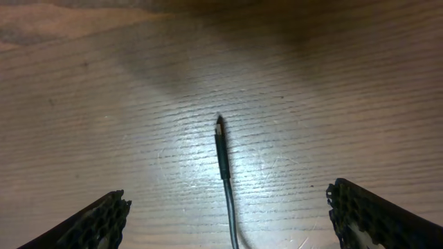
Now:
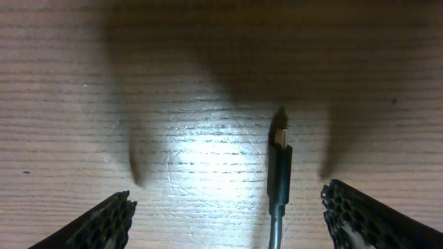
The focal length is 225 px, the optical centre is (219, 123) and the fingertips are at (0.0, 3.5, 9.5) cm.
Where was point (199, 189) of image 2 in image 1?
[193, 177]
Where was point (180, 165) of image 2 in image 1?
[174, 157]
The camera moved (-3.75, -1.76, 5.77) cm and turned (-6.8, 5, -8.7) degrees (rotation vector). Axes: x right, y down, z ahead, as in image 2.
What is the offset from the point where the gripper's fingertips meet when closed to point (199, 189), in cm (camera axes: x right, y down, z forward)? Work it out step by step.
In image 1: (193, 177)
Lens distortion: small
Without the rotation = (193, 177) rotated by (6.8, -5, 8.7) degrees = (168, 144)
Shift in y = 144 - 189 = -45 px
Pixels from centre = 144 - 123 = 21 px
Depth = (focal length * move down - pixels from centre * move ahead) / shift = (225 * (-1.76) - 21 * 5.77) / (-45) = (-396 - 121.17) / (-45) = -517.17 / (-45) = 11.5 cm
Right of the camera = (x - centre x) * depth / focal length = (199 - 219) * 11.5 / 225 = -1.0 cm
Down from the camera = (y - centre y) * depth / focal length = (189 - 123) * 11.5 / 225 = 3.4 cm
From the fingertips = (right, down, depth) - fingertips = (-1.0, 3.4, 11.5) - (0.0, 3.5, 9.5) = (-1.0, -0.1, 2.0) cm
Between the fingers? no
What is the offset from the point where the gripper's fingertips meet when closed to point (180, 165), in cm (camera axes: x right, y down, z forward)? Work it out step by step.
In image 1: (174, 157)
Lens distortion: small
Without the rotation = (174, 157) rotated by (6.8, -5, 8.7) degrees = (151, 122)
Shift in y = 122 - 165 = -43 px
Pixels from centre = 122 - 123 = -1 px
Depth = (focal length * move down - pixels from centre * move ahead) / shift = (225 * (-1.76) - (-1) * 5.77) / (-43) = (-396 - (-5.77)) / (-43) = -390.23 / (-43) = 9.1 cm
Right of the camera = (x - centre x) * depth / focal length = (180 - 219) * 9.1 / 225 = -1.6 cm
Down from the camera = (y - centre y) * depth / focal length = (165 - 123) * 9.1 / 225 = 1.7 cm
From the fingertips = (right, down, depth) - fingertips = (-1.6, 1.7, 9.1) - (0.0, 3.5, 9.5) = (-1.6, -1.8, -0.4) cm
Between the fingers? maybe
